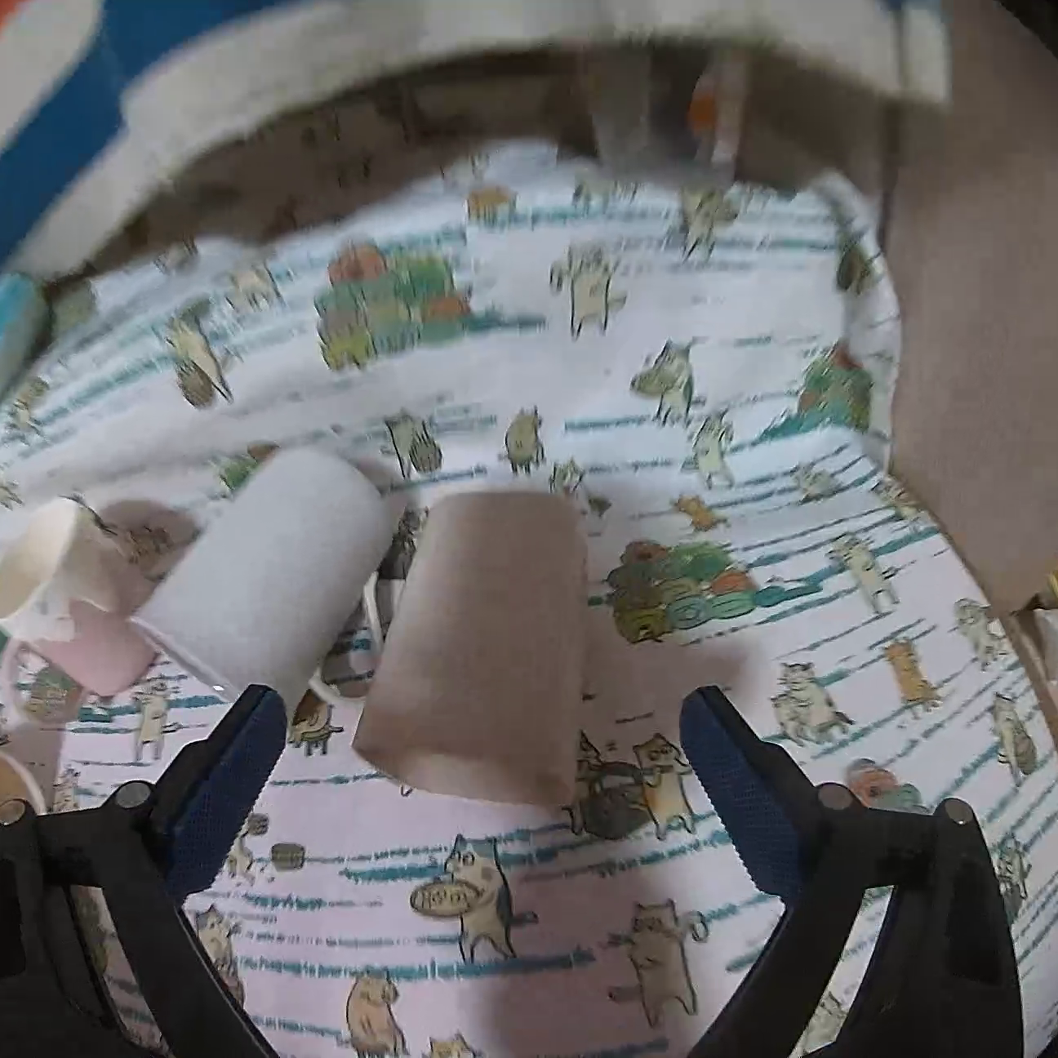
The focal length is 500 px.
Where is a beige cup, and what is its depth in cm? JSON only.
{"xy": [476, 691], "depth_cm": 14.0}
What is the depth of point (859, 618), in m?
0.198
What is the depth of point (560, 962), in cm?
13.3
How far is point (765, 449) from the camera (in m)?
0.299
